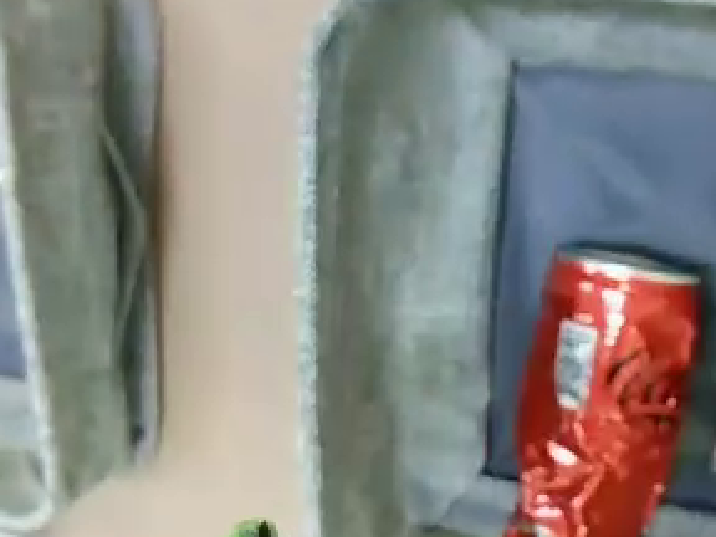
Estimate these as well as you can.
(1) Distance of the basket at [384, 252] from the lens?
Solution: about 0.319 metres
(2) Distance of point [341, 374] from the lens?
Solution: about 0.306 metres
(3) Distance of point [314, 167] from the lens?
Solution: about 0.260 metres
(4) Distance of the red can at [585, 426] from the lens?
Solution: about 0.291 metres
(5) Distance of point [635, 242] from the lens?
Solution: about 0.317 metres
